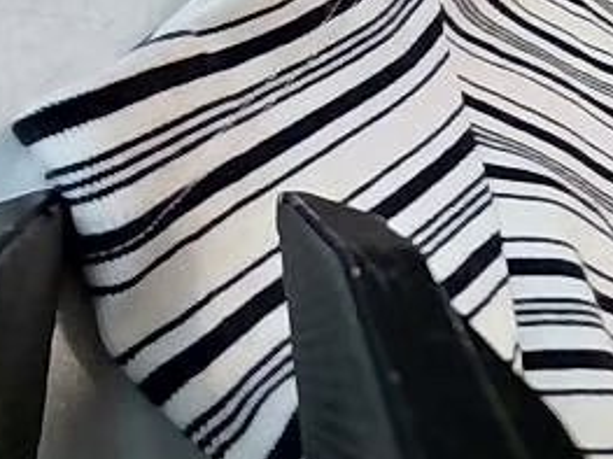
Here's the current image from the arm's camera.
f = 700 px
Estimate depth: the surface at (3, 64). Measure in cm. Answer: About 10 centimetres.
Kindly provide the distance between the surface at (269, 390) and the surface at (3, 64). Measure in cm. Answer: About 6 centimetres.
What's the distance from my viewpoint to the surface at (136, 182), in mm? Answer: About 104 millimetres.
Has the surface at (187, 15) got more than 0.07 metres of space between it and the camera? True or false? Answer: True.
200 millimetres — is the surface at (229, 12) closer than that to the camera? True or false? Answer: True.
